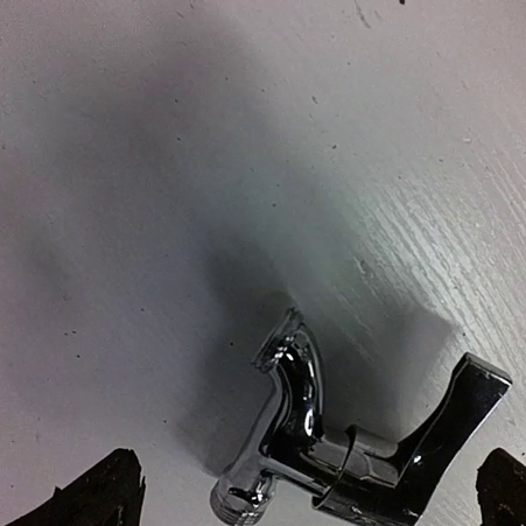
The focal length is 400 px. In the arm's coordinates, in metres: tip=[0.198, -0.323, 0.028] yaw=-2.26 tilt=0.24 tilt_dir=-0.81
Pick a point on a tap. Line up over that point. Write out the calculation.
Tap: at (371, 481)
Going straight down, the gripper lands at: (313, 450)
Offset right in the image ≈ 0.016 m
Offset up in the image ≈ -0.009 m
Image right, in the arm's axes = (cos(yaw), sin(yaw)) = (cos(-2.26), sin(-2.26)) = (-0.636, -0.772)
Image up, in the arm's axes = (-sin(yaw), cos(yaw)) = (0.772, -0.636)
Move = offset right × image right + offset up × image up = 0.016 × (-0.636, -0.772) + (-0.009) × (0.772, -0.636) = (-0.017, -0.007) m
Target = tip + move = (0.198, -0.323) + (-0.017, -0.007) = (0.181, -0.330) m
Length of the move = √((-0.017)² + (-0.007)²) = 0.018 m
Already lined up (within 0.02 m)? 0.018 < 0.02, so yes
